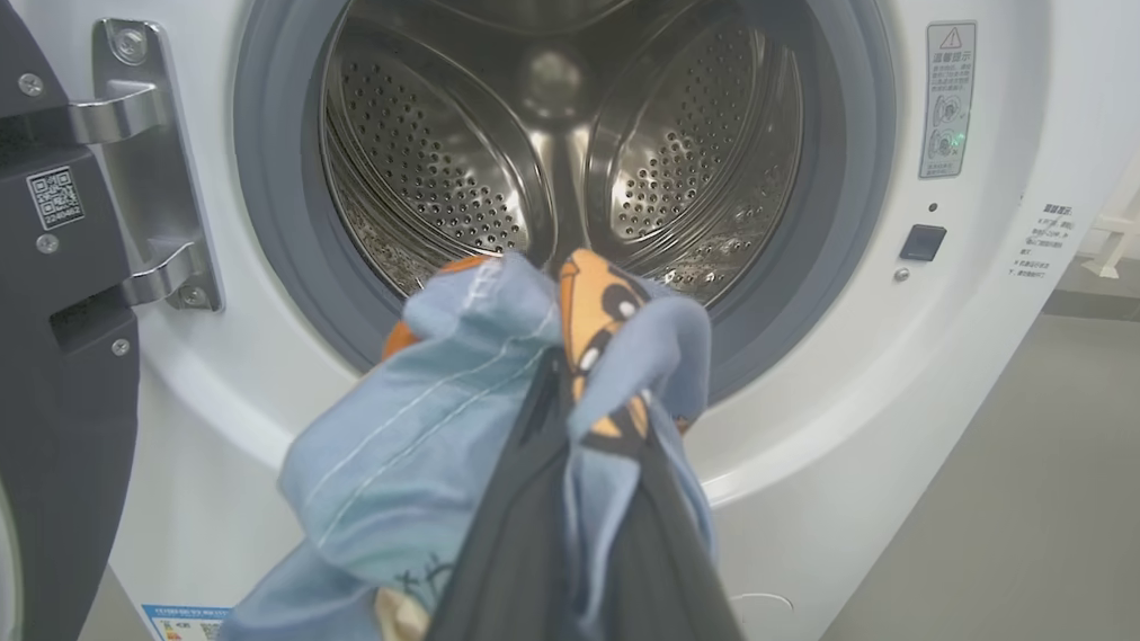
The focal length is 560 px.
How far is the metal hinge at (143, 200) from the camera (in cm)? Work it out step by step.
Actual size ≈ 11.9 cm
Opposite edges: (105, 19), (164, 299)
Size in the image = sqrt((164 - 105)^2 + (299 - 19)^2) = 286 px
Depth = focal length * actual size / size in the image = 560 * 11.9 / 286 = 23.3 cm
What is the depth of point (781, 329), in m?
0.342
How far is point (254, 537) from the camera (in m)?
0.351
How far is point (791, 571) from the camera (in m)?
0.451
